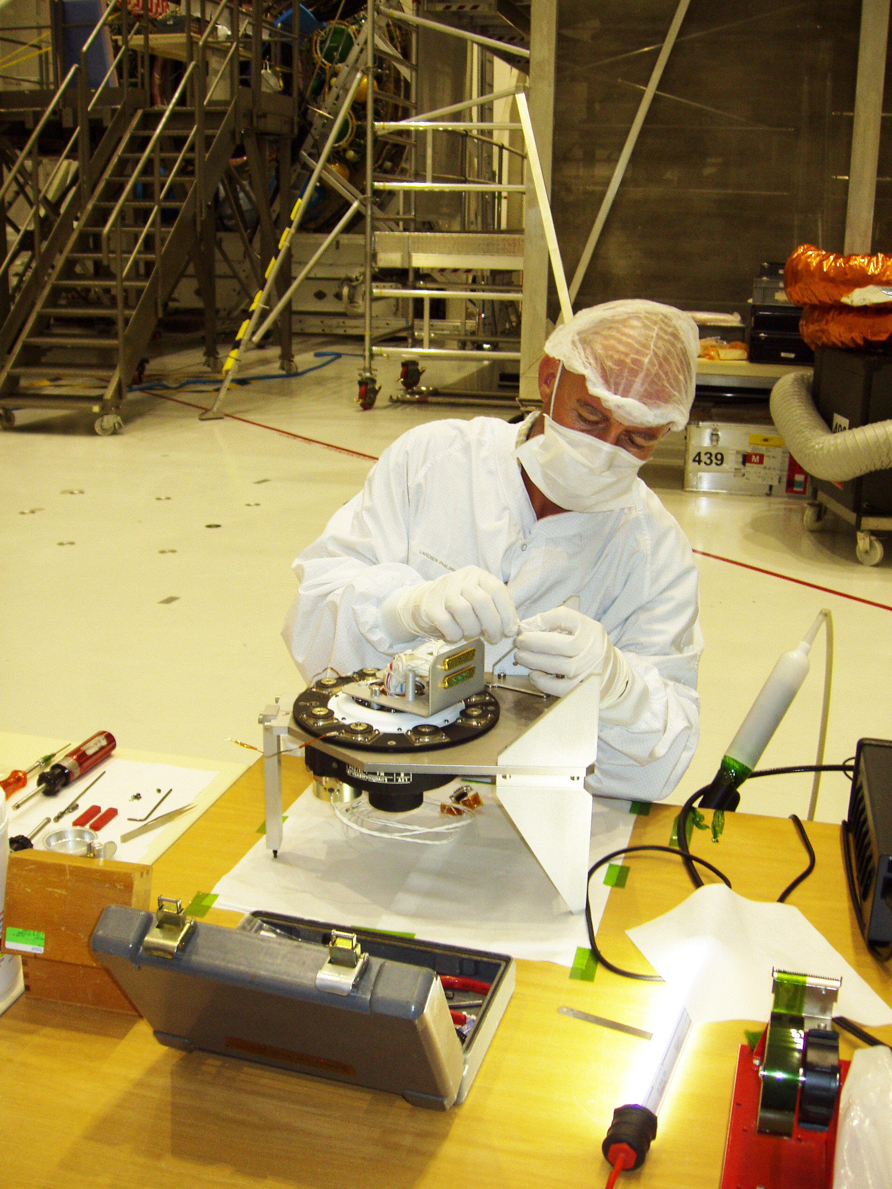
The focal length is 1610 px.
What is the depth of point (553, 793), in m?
1.95
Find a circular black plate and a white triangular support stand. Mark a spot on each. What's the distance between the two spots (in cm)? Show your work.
Circular black plate: pixel (389, 741), depth: about 192.2 cm
White triangular support stand: pixel (555, 791), depth: about 194.7 cm
Difference in the image plane: about 21.0 cm
Depth difference = 194.7 - 192.2 = 2.5 cm
Total distance = sqrt(difference in the image plane^2 + depth difference^2) = sqrt(21.0^2 + 2.5^2) = 21.1 cm
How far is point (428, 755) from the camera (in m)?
1.90
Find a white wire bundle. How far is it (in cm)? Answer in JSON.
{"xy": [400, 823], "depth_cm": 222.5}
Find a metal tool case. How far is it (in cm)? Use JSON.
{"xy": [304, 996], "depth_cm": 161.7}
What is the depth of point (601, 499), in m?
2.54
